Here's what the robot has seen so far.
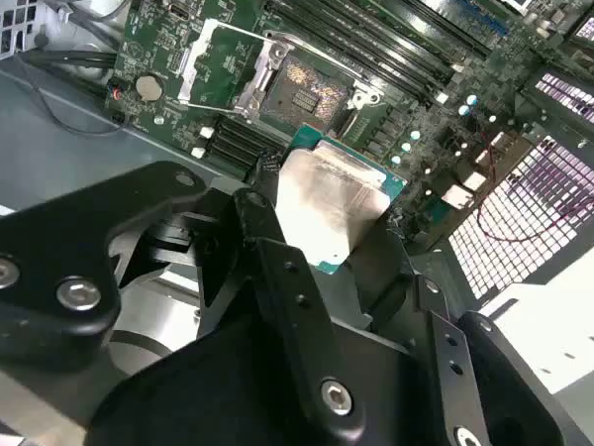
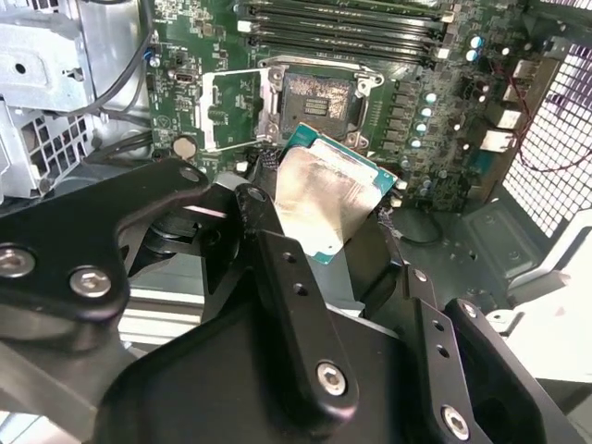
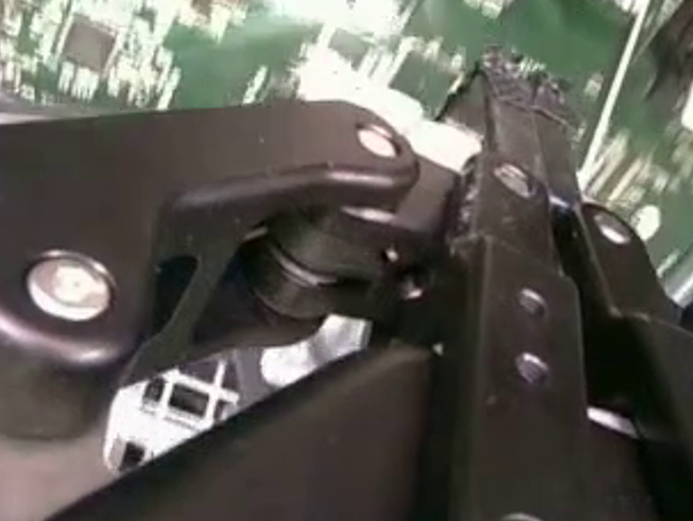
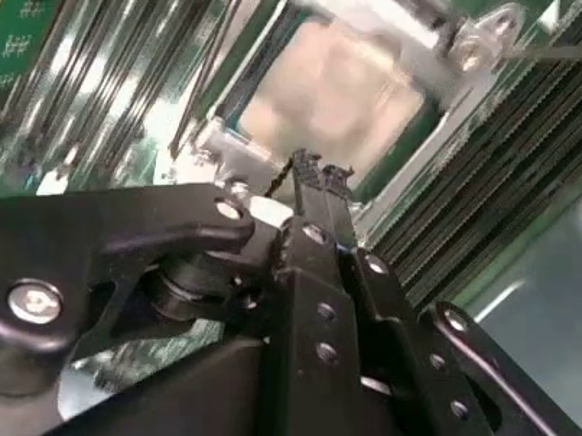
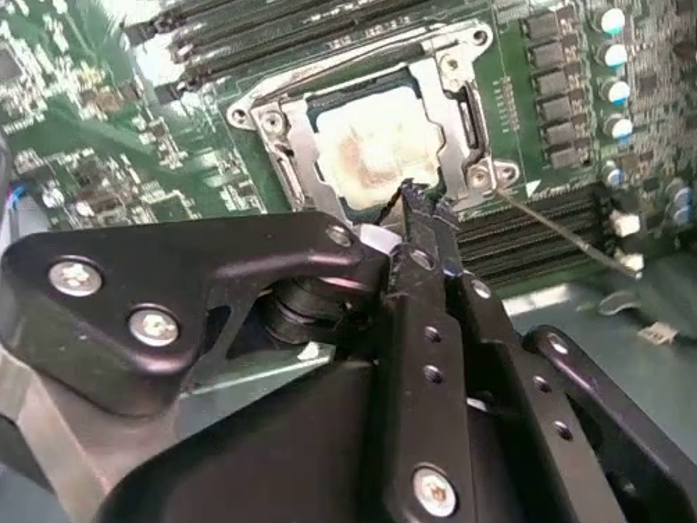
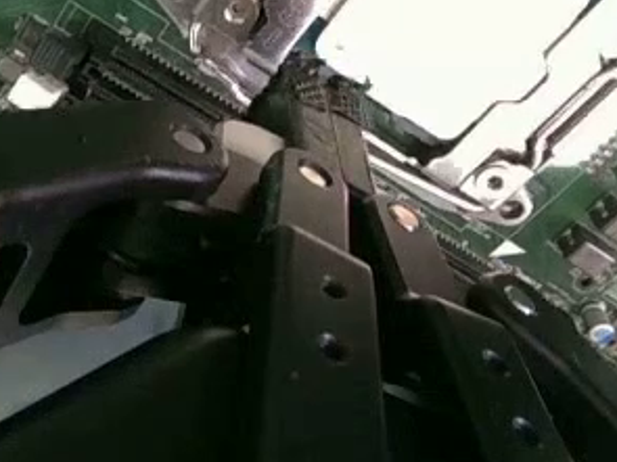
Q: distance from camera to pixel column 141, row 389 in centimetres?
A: 7.6cm.
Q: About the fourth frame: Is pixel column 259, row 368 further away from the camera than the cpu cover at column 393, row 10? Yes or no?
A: No.
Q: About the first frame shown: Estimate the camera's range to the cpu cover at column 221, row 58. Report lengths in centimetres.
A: 29.8cm.
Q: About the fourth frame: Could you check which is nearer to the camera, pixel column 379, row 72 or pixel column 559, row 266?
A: Pixel column 379, row 72.
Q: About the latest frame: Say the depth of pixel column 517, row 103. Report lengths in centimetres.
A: 17.5cm.
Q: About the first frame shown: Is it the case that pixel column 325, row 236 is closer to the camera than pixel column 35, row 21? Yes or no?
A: Yes.
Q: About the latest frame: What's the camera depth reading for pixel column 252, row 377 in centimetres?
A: 7.9cm.
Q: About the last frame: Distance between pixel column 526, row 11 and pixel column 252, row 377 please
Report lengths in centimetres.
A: 11.0cm.
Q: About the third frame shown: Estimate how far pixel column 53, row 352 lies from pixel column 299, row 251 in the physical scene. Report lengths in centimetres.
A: 4.5cm.
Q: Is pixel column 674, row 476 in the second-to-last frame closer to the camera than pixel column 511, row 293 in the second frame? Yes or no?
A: Yes.
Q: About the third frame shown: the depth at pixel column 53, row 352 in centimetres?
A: 6.8cm.
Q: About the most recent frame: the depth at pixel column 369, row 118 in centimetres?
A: 17.9cm.
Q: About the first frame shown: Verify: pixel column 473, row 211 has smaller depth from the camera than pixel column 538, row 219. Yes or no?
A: No.
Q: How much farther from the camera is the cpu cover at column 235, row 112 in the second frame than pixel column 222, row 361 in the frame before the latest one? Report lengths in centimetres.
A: 21.7cm.
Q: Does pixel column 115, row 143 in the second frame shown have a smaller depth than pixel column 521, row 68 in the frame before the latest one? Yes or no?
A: No.
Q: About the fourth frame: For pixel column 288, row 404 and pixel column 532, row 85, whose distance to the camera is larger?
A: Pixel column 532, row 85.
